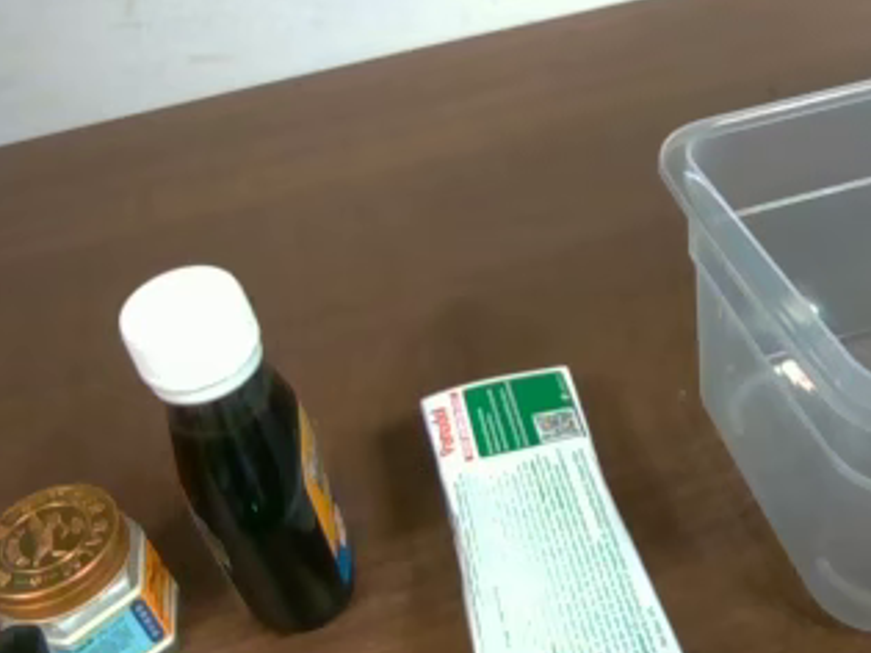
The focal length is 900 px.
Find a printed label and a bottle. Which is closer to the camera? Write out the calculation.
Printed label: pixel (324, 507), depth ≈ 25.6 cm
Bottle: pixel (239, 421), depth ≈ 22.1 cm
Compare the depths: 22.1 < 25.6
Answer: bottle
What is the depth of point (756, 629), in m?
0.254
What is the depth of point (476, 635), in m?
0.235
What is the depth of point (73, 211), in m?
0.491
